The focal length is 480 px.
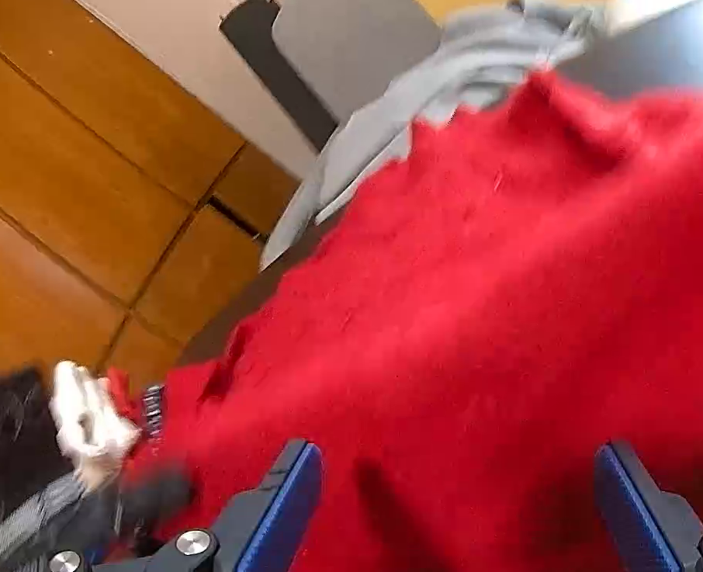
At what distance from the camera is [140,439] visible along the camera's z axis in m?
0.533

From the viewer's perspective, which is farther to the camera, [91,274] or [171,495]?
[91,274]

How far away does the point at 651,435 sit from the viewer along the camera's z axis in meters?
0.100

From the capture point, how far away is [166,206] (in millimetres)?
1369

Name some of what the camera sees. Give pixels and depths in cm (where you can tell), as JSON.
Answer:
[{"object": "light glove", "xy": [84, 417]}, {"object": "grey garment", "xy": [457, 60], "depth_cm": 72.3}, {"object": "red sweater", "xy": [535, 279]}]

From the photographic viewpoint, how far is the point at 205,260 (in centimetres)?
138.3

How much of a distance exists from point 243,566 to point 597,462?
0.268ft

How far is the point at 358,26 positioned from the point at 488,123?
0.775 metres

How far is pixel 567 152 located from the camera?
234 millimetres

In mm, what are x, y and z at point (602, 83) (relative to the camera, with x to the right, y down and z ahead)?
(171, -150, 287)

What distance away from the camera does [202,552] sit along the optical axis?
0.072 metres

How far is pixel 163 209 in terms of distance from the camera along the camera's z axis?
1.360m

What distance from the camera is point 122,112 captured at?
4.496ft

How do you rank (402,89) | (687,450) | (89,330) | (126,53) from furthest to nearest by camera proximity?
(126,53) > (89,330) > (402,89) > (687,450)

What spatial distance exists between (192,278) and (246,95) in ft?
2.094

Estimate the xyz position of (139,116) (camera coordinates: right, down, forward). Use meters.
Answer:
(-0.723, -0.554, 1.405)

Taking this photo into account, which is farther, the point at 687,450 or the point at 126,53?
the point at 126,53

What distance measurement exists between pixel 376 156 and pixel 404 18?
0.334 metres
